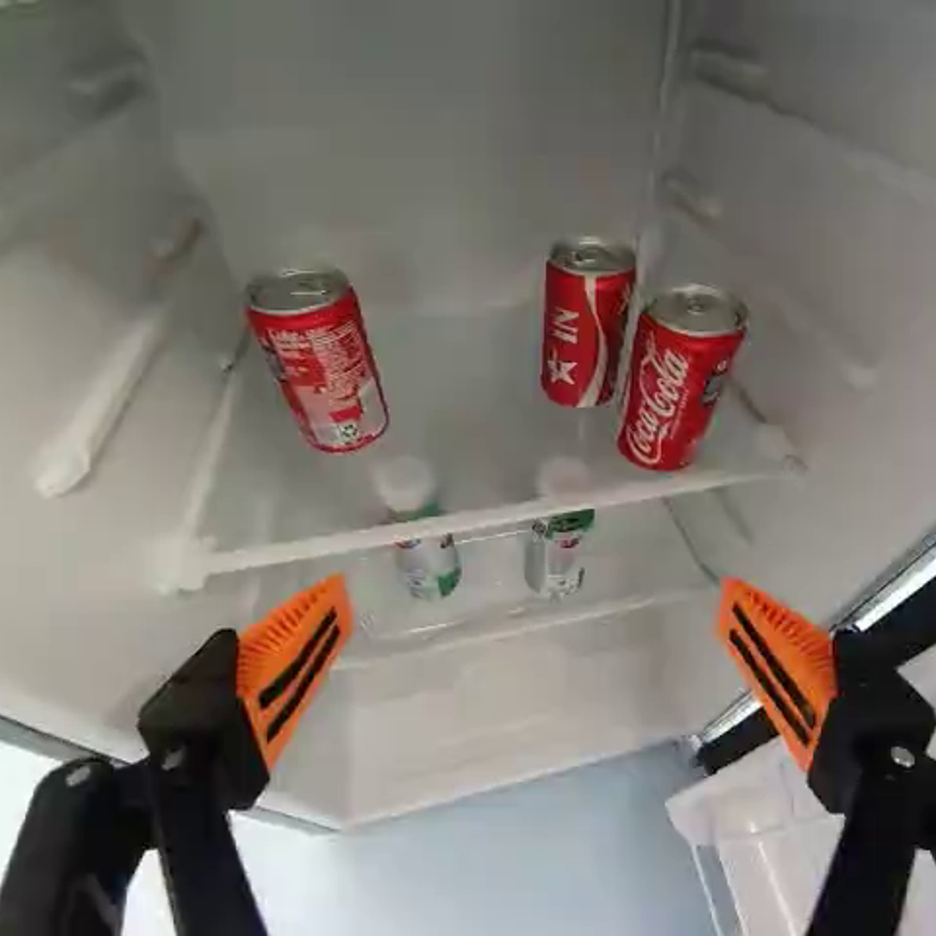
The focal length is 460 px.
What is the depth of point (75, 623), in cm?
19.2
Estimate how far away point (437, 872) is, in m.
0.468
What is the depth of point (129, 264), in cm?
25.7
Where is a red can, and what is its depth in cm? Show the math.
Position in the image: (318, 367)
Endpoints: (290, 272), (350, 451)
Span in pixels = √((350 − 290)² + (451 − 272)²) = 189 px
True span ≈ 11.0 cm
Depth = focal length × true span / span in pixels = 460 × 11.0 / 189 = 26.8 cm
